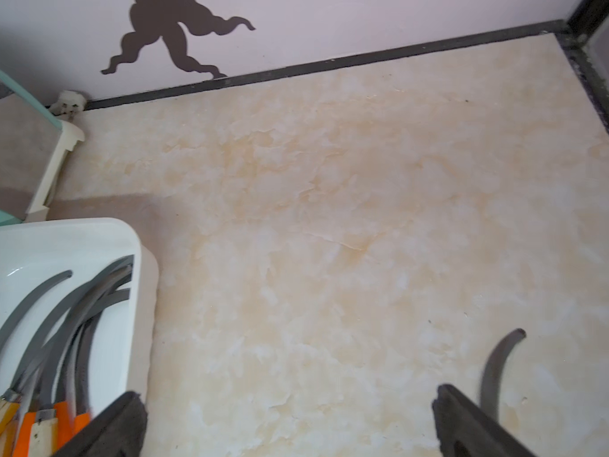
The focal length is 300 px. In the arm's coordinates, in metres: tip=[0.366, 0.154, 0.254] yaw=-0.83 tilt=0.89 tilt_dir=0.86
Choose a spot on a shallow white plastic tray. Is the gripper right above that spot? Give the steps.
Shallow white plastic tray: at (1, 261)
Where the gripper would land: (324, 389)
Gap right in the image ≈ -0.387 m
Gap up in the image ≈ 0.126 m
Image right, in the arm's axes = (cos(yaw), sin(yaw)) = (cos(-0.83), sin(-0.83)) = (0.675, -0.738)
Image up, in the arm's axes = (-sin(yaw), cos(yaw)) = (0.738, 0.675)
Move = gap right × image right + gap up × image up = -0.387 × (0.675, -0.738) + 0.126 × (0.738, 0.675) = (-0.168, 0.371) m
New position = tip + move = (0.366, 0.154) + (-0.168, 0.371) = (0.198, 0.525) m
Distance to move = √((-0.168)² + 0.371²) = 0.407 m
Lined up (within 0.02 m)? 0.407 ≥ 0.02, so no
